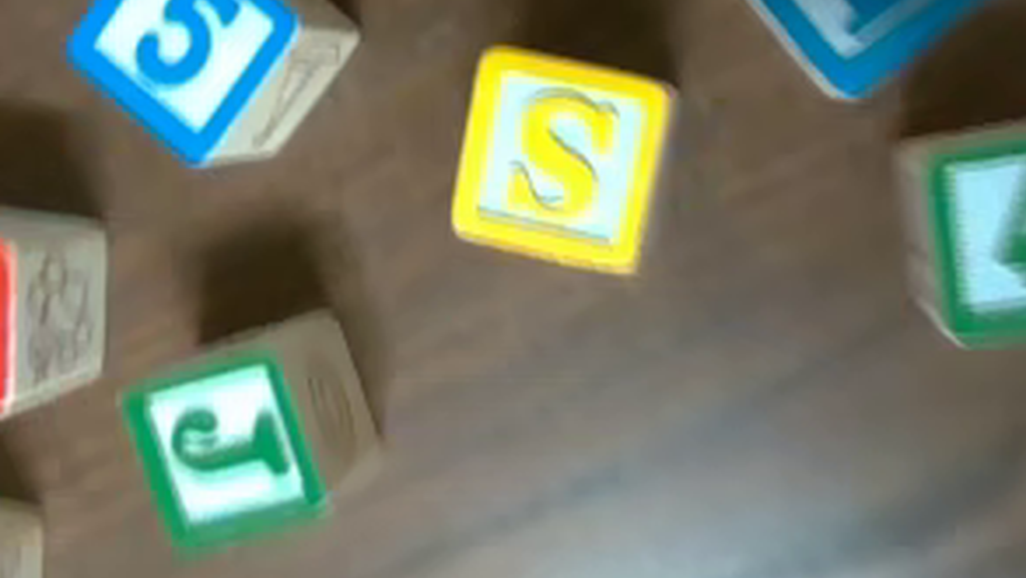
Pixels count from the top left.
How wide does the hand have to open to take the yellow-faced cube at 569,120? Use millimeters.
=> Measured across, the yellow-faced cube at 569,120 comes to 30 mm.
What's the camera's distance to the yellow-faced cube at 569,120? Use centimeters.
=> From the viewpoint of this photo, the yellow-faced cube at 569,120 is 17.7 cm away.
